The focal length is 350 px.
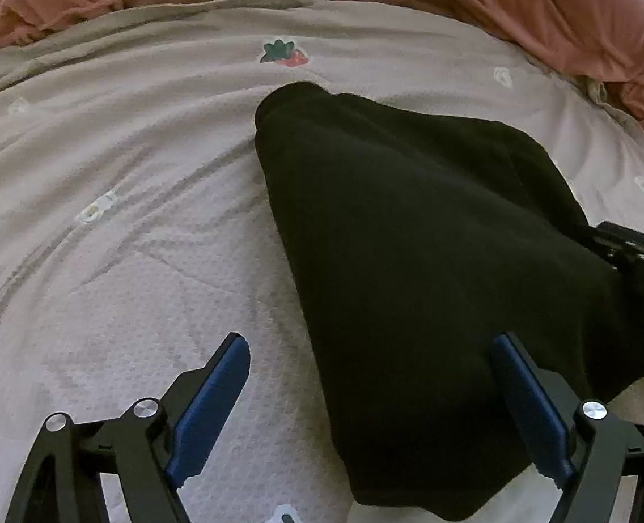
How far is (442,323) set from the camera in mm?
118

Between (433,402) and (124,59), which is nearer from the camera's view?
(433,402)

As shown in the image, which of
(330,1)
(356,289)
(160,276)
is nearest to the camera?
(356,289)

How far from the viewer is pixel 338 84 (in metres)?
0.294

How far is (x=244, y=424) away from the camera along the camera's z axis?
0.456ft

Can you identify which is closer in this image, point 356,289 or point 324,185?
point 356,289

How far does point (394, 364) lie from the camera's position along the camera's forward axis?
0.114 metres

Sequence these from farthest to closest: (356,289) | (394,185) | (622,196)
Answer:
(622,196), (394,185), (356,289)

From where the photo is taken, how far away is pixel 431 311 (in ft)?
0.398

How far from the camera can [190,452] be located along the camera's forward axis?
6.9cm

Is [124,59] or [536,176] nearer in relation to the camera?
[536,176]

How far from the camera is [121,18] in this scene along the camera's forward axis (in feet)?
0.980

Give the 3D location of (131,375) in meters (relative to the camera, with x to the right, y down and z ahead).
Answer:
(-0.095, 0.056, 0.147)

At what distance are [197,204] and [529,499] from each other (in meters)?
0.250

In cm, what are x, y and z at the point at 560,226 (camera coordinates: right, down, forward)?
(15.2, -2.1, 18.5)

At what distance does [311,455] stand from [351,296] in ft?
0.235

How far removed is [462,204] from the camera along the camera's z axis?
15.4 centimetres

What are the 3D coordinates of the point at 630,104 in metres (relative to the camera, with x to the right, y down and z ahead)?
(0.518, -0.270, 0.374)

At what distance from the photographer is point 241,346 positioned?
110 millimetres

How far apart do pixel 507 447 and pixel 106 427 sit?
125 millimetres

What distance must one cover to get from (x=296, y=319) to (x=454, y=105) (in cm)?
27.3

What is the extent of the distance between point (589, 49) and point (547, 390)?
583 mm

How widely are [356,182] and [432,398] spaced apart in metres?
0.101
